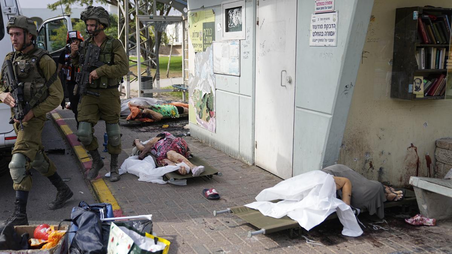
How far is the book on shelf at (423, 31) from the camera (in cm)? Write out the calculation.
Endpoints: (418, 17), (426, 43)
True size ~ 32.3 cm
Size in the image = sqrt((426 - 418)**2 + (43 - 17)**2) = 27 px
Focal length ~ 430 px
Distance = focal length * true size / size in the image = 430 * 32.3 / 27 = 514.4 cm
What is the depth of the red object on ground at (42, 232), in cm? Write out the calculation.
Endpoints: (34, 229), (50, 229)
True size ~ 13.8 cm
Size in the image = 50 - 34 = 16 px
Distance = focal length * true size / size in the image = 430 * 13.8 / 16 = 370.9 cm
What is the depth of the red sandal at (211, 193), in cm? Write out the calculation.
Endpoints: (203, 194), (219, 194)
True size ~ 20.1 cm
Size in the image = 219 - 203 = 16 px
Distance = focal length * true size / size in the image = 430 * 20.1 / 16 = 540.2 cm
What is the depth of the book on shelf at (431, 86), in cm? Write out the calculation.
Endpoints: (433, 79), (424, 95)
True size ~ 23.2 cm
Size in the image = sqrt((433 - 424)**2 + (95 - 79)**2) = 18 px
Distance = focal length * true size / size in the image = 430 * 23.2 / 18 = 554.2 cm
